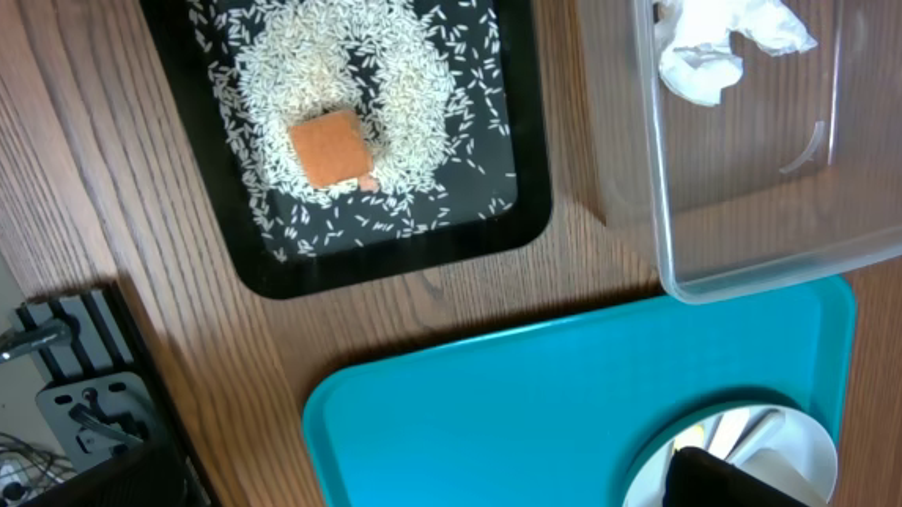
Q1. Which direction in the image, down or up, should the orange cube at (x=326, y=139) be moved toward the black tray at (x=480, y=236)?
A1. Down.

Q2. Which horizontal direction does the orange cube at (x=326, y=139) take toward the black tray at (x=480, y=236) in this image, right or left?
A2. Right.

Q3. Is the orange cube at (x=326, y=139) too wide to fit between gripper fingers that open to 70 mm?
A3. No.

